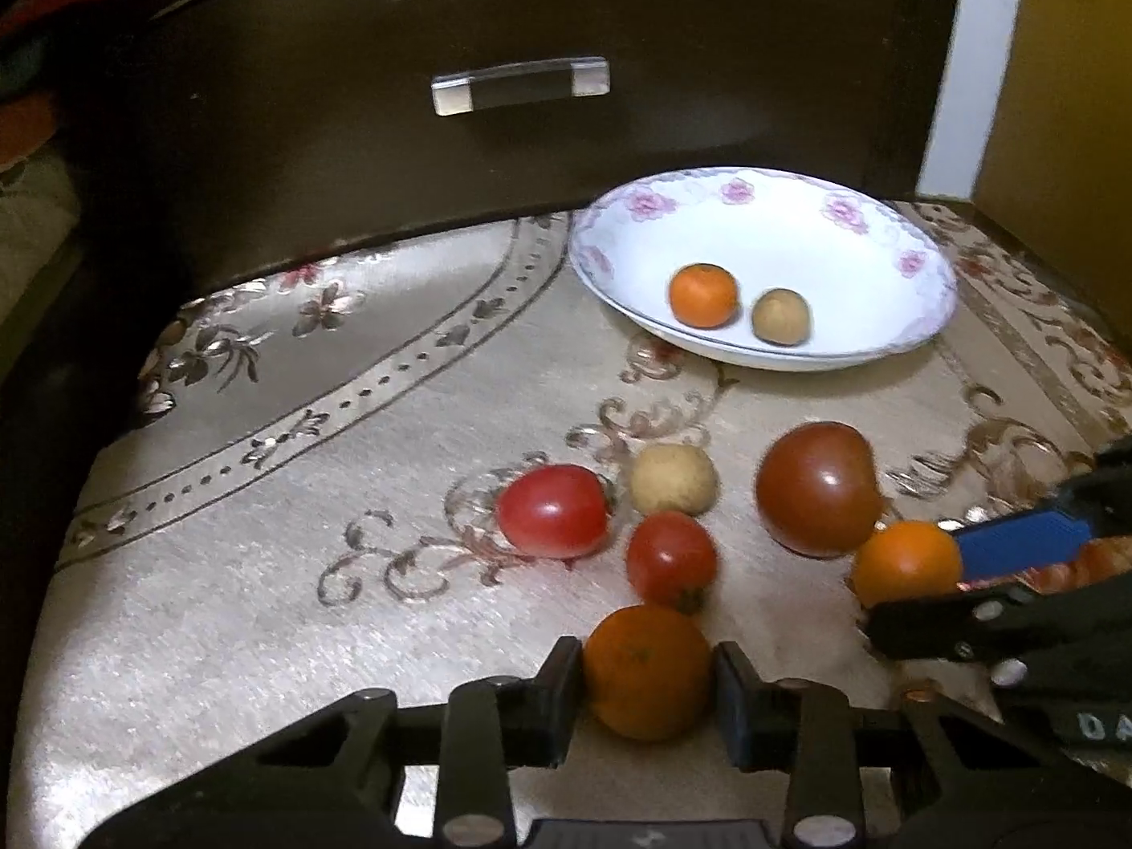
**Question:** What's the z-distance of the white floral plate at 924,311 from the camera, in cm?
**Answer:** Depth: 23.4 centimetres.

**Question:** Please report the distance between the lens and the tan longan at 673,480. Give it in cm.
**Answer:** It's about 18.4 centimetres away.

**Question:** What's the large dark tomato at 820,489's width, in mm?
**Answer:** 38 millimetres or so.

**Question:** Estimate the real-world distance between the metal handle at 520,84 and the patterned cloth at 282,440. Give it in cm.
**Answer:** The distance is about 20.5 centimetres.

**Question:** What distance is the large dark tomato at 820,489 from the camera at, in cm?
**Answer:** About 16.6 centimetres from the camera.

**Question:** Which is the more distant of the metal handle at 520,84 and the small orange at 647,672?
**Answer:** The metal handle is farther.

